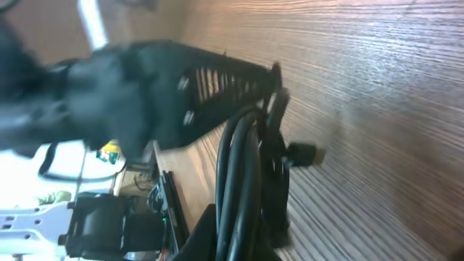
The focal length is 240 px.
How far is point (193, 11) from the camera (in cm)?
64.1
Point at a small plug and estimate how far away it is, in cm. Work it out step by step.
Pixel: (304, 154)
Endpoints: (303, 166), (305, 143)
Size in the image = sqrt((305 - 303)**2 + (166 - 143)**2) = 23 px
Real size ~ 1.3 cm
Distance from the camera = focal length * real size / size in the image = 240 * 1.3 / 23 = 13.6 cm
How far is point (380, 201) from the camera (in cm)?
14.8
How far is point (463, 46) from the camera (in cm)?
12.9
